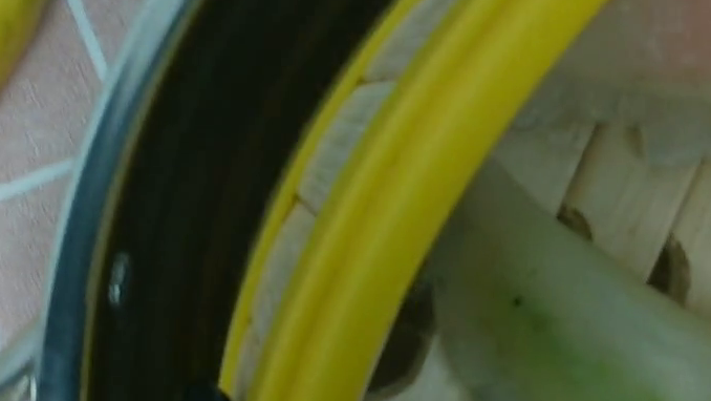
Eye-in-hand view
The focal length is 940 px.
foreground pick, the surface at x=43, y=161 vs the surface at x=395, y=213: surface at x=395, y=213
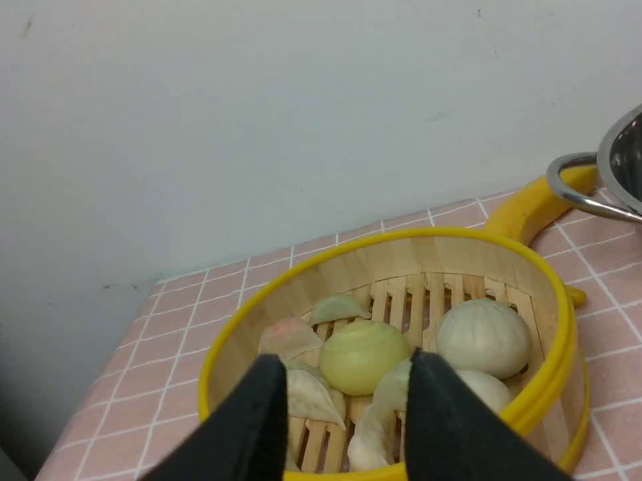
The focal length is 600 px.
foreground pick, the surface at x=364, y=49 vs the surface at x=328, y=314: surface at x=328, y=314
